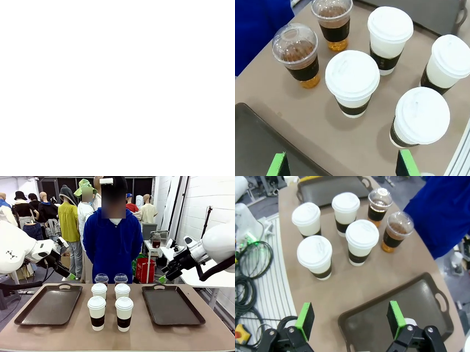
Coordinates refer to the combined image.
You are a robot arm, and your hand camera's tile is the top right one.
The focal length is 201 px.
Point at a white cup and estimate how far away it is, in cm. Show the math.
Pixel: (352, 76)
Edge pixels: (333, 95), (377, 67)
Size in the image = √((377 − 333)² + (95 − 67)²) = 52 px
True size ≈ 8.5 cm
Depth = focal length × true size / size in the image = 201 × 8.5 / 52 = 32.9 cm
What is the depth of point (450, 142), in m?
0.410
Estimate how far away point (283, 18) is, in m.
0.663
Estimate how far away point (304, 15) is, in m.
0.611
